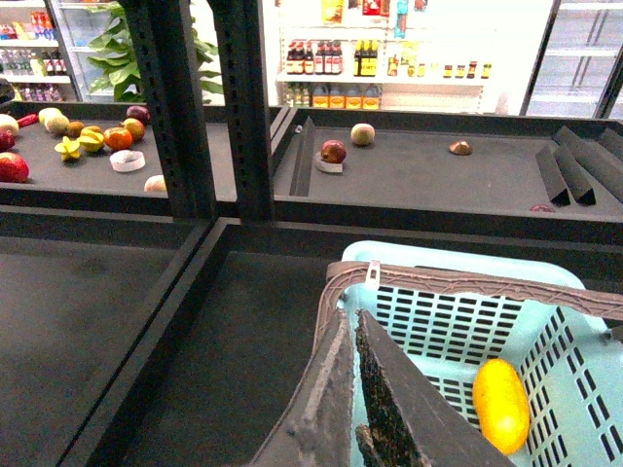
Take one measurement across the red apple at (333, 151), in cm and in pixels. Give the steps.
Real size ≈ 7.8 cm
Endpoints: (320, 151), (346, 151)
Apparent size = 346 - 320 = 26 px
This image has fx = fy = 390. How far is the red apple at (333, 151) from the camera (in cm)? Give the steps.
Depth = focal length * real size / apparent size = 390 * 7.8 / 26 = 117.0 cm
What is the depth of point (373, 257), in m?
0.507
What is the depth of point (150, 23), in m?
0.616
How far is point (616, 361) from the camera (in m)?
0.356
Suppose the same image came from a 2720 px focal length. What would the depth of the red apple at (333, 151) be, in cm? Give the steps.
Depth = focal length * real size / apparent size = 2720 * 7.8 / 26 = 816.0 cm
